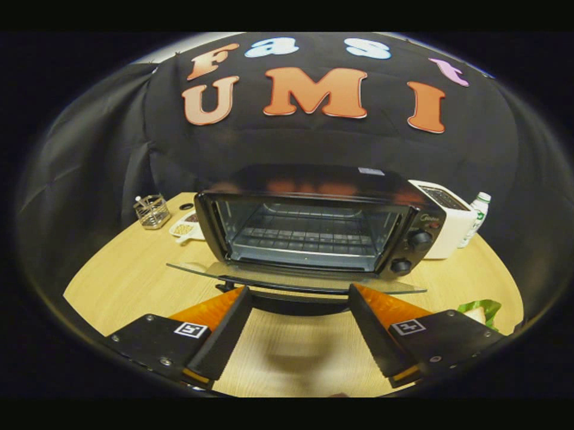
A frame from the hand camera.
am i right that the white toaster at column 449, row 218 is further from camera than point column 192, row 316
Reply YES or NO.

YES

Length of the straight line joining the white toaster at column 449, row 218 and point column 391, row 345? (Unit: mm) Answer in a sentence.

Going straight from the white toaster at column 449, row 218 to point column 391, row 345 covers 324 mm.

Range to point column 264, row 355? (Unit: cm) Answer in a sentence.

The distance from the camera to point column 264, row 355 is 22.1 cm.

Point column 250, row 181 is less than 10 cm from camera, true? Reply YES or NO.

NO

